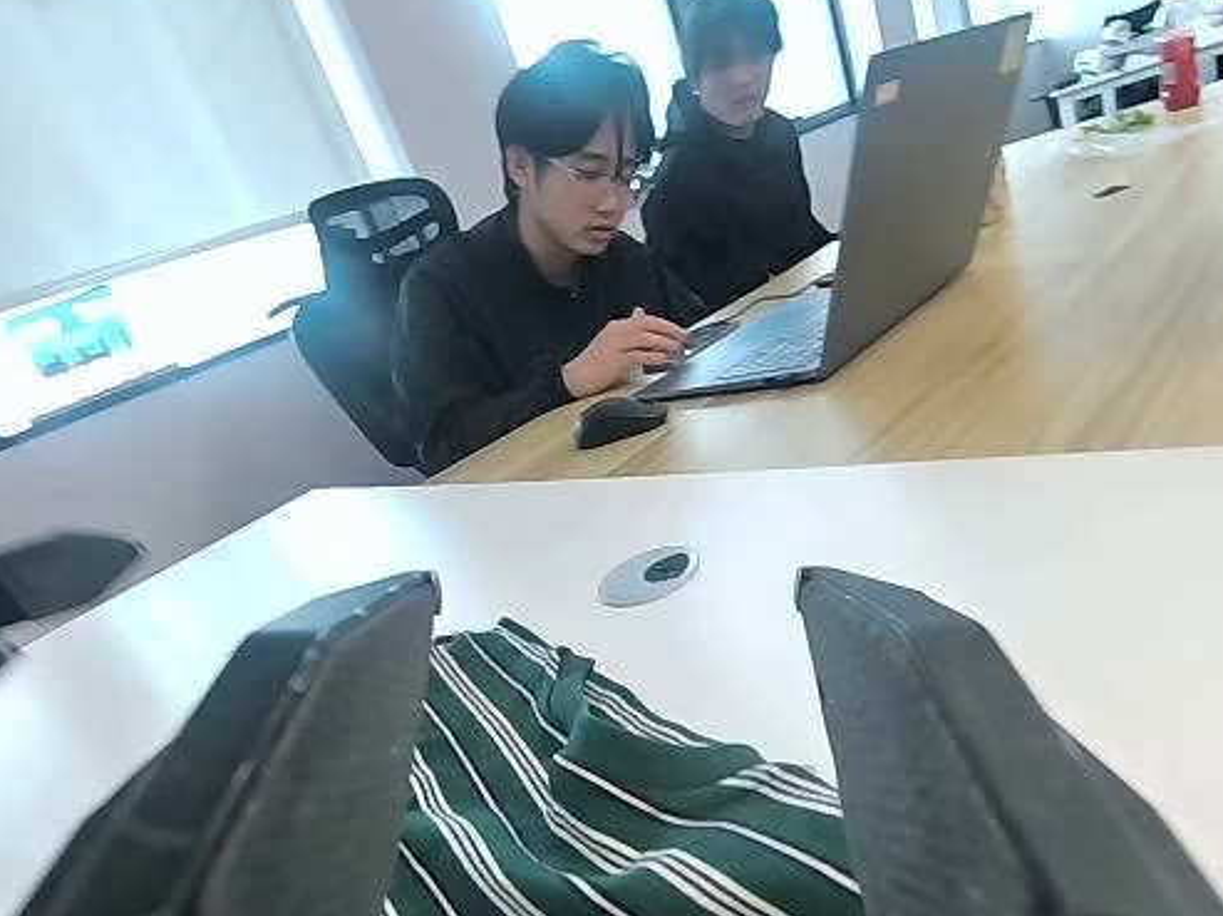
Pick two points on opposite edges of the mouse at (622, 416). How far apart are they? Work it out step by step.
Actual span ≈ 8.4 cm
Opposite edges: (577, 431), (657, 405)
Span in pixels = sqrt((657 - 577)^2 + (431 - 405)^2) = 84 px
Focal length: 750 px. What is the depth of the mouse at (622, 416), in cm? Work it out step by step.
Distance from the camera = focal length * actual span / span in pixels = 750 * 8.4 / 84 = 75.0 cm
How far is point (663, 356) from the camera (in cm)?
95.6
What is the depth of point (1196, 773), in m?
0.200
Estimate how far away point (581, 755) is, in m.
0.292
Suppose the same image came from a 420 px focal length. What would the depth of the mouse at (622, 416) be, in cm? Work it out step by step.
Distance from the camera = focal length * actual span / span in pixels = 420 * 8.4 / 84 = 42.0 cm
